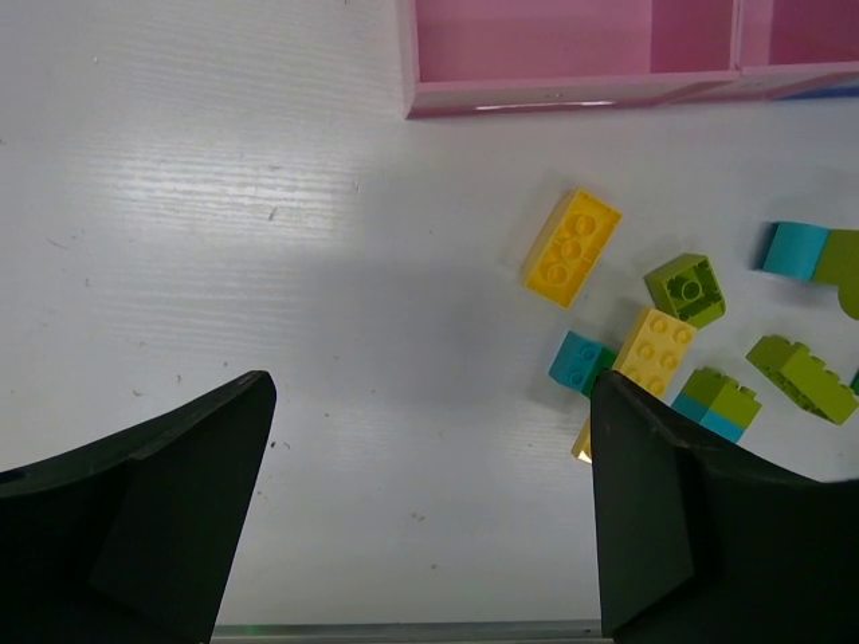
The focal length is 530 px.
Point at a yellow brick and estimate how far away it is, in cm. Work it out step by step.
Pixel: (565, 254)
Edges: (540, 294), (596, 199)
Span in pixels = √((596 - 540)² + (294 - 199)²) = 110 px
Real span ≈ 6.2 cm
Depth = focal length · real span / span in pixels = 530 · 6.2 / 110 = 29.9 cm
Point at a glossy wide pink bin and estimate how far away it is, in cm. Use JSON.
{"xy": [481, 57], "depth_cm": 29.1}
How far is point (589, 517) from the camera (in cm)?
36.6
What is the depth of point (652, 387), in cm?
29.5
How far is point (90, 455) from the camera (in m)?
0.09
